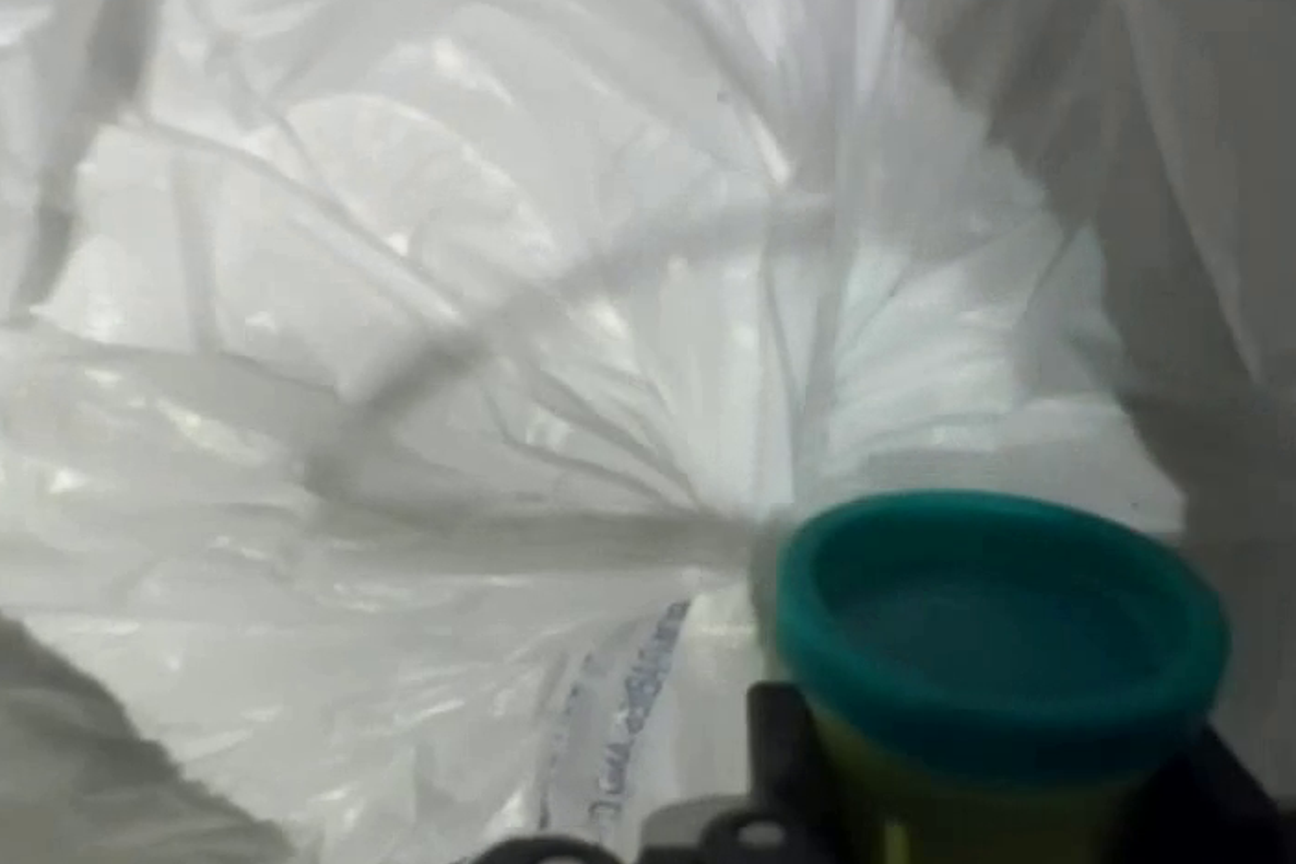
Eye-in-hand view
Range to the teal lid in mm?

About 156 mm.

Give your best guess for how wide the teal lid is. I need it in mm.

About 48 mm.

